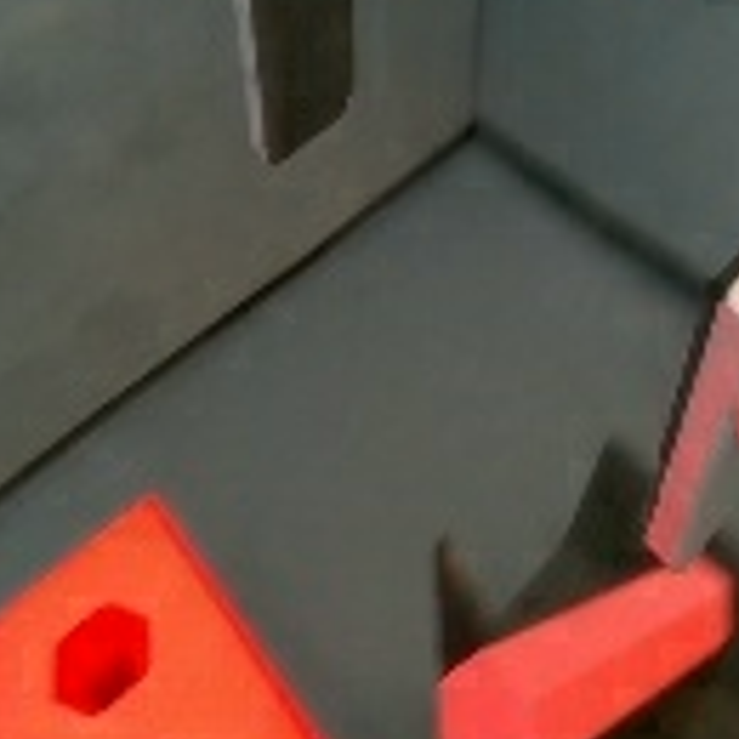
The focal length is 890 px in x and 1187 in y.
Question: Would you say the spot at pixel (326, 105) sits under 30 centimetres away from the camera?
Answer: yes

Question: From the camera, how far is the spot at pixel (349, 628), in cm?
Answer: It's roughly 38.1 centimetres from the lens.

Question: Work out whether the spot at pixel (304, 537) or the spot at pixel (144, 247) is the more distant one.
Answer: The spot at pixel (144, 247), it's more distant.

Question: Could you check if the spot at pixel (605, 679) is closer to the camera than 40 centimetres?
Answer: yes

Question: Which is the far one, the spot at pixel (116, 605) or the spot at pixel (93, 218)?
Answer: Looks like the spot at pixel (93, 218).

